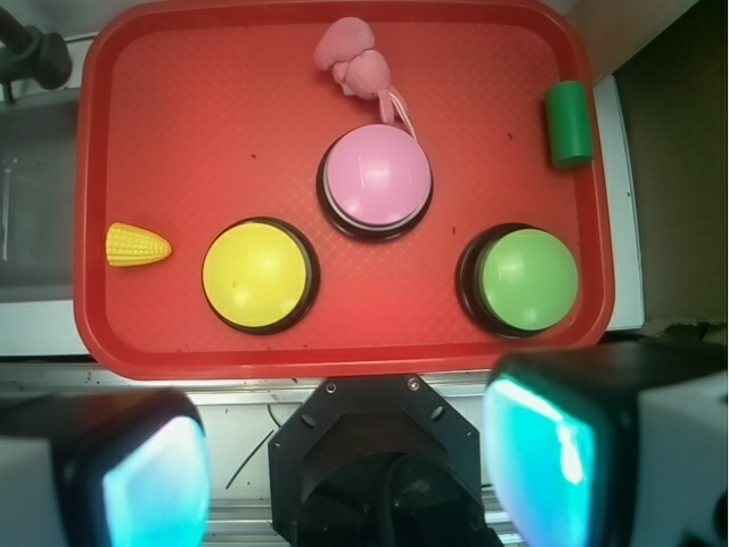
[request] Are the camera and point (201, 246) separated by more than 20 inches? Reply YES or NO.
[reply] NO
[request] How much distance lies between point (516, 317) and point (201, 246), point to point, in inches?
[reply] distance from point (516, 317) to point (201, 246) is roughly 9.4 inches
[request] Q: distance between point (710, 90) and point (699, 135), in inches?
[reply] The vector from point (710, 90) to point (699, 135) has a length of 1.3 inches.
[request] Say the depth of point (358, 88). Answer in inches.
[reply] Measured from the camera, point (358, 88) is 11.4 inches away.
